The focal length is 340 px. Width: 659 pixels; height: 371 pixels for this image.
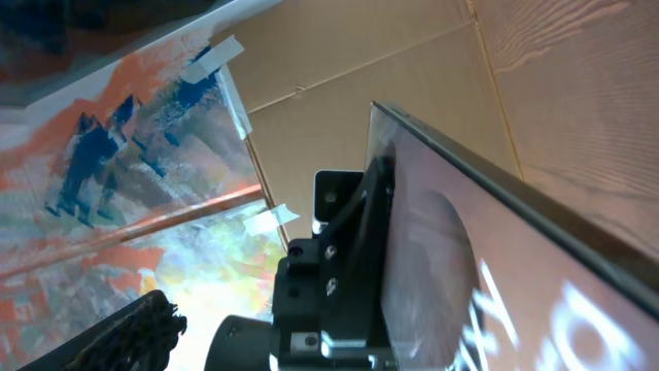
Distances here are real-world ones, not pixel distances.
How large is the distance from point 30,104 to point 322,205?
1265 mm

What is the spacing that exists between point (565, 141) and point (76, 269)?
55.35 inches

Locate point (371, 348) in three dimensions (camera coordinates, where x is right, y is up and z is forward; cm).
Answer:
(1.9, -7.0, 14.2)

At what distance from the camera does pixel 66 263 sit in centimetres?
113.3

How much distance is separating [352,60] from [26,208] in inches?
47.47

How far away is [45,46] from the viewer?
0.97 metres

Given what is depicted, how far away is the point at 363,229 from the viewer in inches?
5.61

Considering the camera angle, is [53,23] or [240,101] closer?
[240,101]

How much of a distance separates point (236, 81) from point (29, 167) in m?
0.82

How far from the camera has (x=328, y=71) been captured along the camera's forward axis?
78.4 cm

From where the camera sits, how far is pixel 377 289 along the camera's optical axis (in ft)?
0.47

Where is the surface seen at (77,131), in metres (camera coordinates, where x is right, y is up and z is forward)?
(-0.763, 0.161, 1.016)

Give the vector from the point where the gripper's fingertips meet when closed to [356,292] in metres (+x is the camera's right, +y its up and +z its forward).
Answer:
(0.013, -0.012, 0.049)

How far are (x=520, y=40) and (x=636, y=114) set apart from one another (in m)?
0.26

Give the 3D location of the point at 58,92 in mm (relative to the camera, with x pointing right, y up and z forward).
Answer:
(-813, 277, 1002)

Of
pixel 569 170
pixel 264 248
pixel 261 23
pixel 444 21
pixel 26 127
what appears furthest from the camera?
pixel 26 127

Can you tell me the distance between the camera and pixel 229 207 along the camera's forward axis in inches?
36.90

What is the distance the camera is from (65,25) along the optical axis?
3.085ft

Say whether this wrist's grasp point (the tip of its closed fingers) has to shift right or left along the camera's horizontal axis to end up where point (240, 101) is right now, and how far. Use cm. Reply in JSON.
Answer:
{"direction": "left", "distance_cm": 21.9}

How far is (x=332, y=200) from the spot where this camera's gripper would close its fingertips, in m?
0.13

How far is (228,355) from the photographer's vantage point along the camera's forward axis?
21.5 cm

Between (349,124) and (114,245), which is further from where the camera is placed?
(114,245)

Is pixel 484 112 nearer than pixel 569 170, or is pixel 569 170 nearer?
pixel 569 170

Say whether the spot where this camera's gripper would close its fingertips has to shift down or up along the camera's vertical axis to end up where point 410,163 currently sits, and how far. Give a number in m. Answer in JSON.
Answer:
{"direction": "up", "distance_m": 0.042}

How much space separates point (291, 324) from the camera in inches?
6.53

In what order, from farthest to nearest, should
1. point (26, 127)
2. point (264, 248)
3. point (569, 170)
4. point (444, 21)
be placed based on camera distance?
point (26, 127)
point (264, 248)
point (444, 21)
point (569, 170)

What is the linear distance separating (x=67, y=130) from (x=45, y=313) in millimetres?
701
